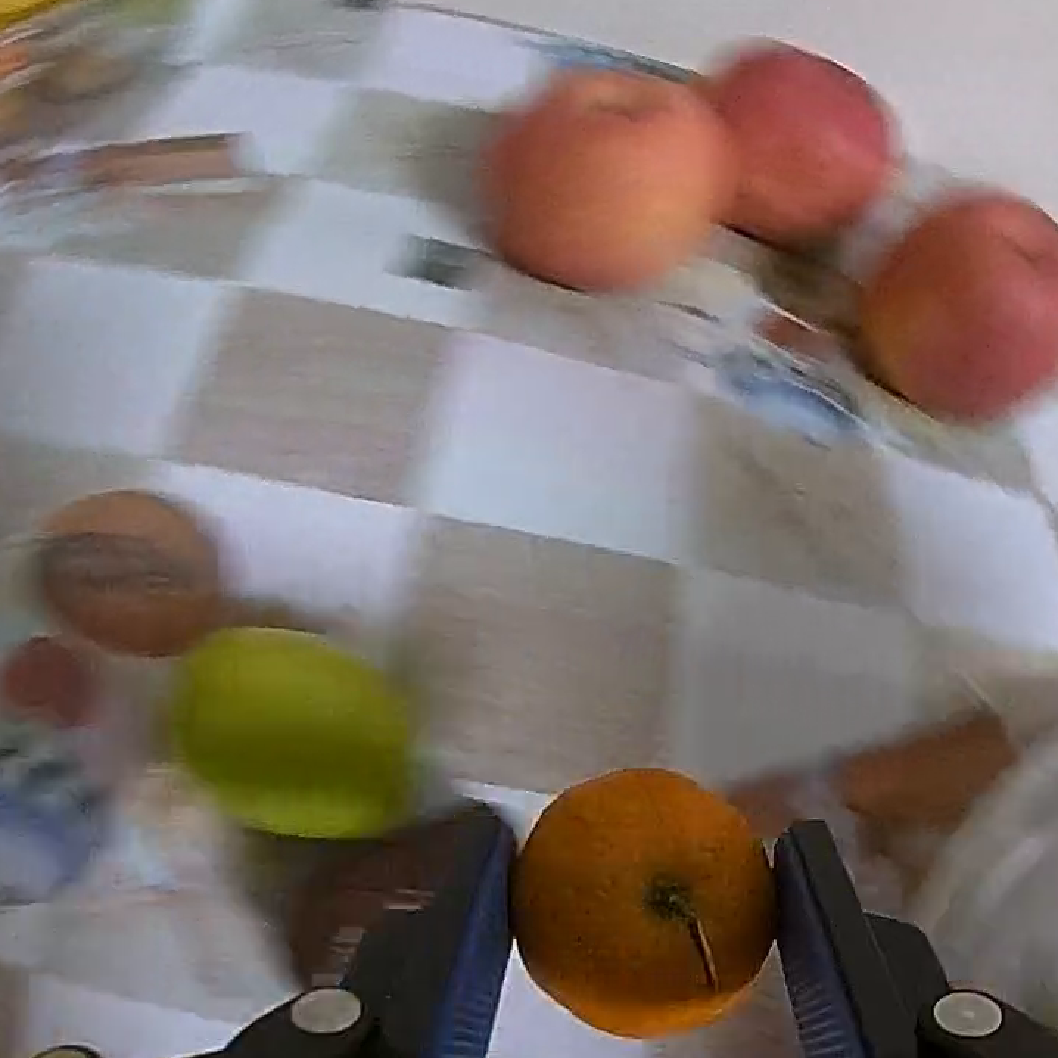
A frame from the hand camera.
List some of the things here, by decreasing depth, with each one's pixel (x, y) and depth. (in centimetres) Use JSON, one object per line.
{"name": "red apple", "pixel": [817, 146], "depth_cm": 26.2}
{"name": "red apple", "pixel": [606, 180], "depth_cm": 22.1}
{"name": "green lime", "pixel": [295, 734], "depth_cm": 15.0}

